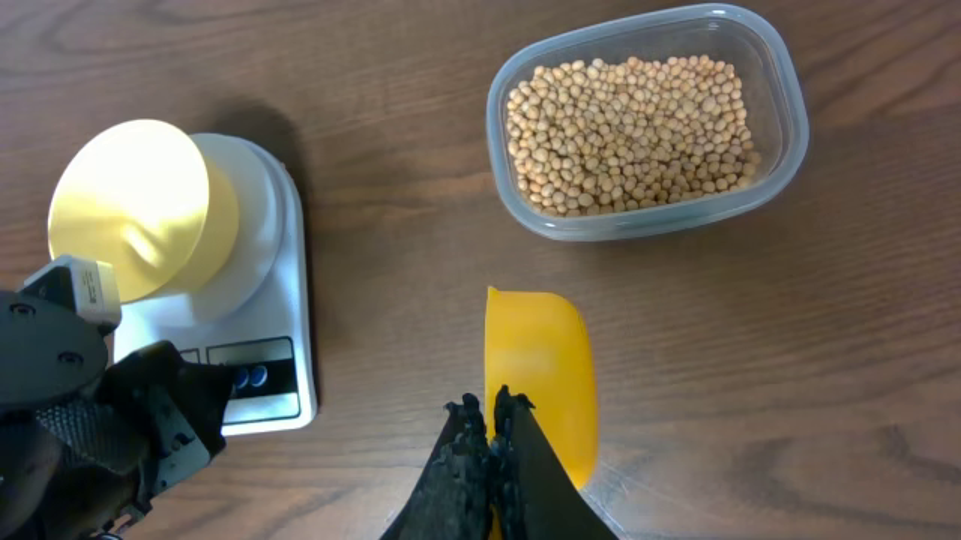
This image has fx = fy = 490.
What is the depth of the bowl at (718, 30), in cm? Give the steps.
Real size ≈ 16.0 cm
Opposite edges: (491, 156), (800, 94)
Size in the image = √((800 − 491)² + (156 − 94)²) = 315 px
Distance = focal length × real size / size in the image = 490 × 16.0 / 315 = 24.9 cm
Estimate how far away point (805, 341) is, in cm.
28.8
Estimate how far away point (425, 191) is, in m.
0.353
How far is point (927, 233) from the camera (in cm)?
28.7
